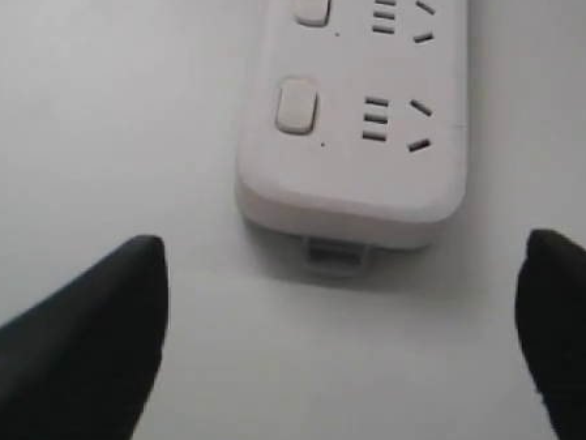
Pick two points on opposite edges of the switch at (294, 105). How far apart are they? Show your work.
Physical size ≈ 1.1 cm
Endpoints: (278, 103), (315, 109)
Size in the image = √((315 − 278)² + (109 − 103)²) = 37 px
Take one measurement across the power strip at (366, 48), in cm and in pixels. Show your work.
Physical size ≈ 6.7 cm
Endpoints: (262, 48), (466, 48)
Size in the image = 466 − 262 = 204 px
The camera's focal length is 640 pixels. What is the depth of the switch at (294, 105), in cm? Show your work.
Depth = focal length × physical size / size in the image = 640 × 1.1 / 37 = 19.0 cm
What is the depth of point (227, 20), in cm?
24.7
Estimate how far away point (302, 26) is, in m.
0.20
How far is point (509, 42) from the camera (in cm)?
26.4
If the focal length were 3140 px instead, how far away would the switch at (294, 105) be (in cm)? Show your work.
Depth = focal length × physical size / size in the image = 3140 × 1.1 / 37 = 93.4 cm
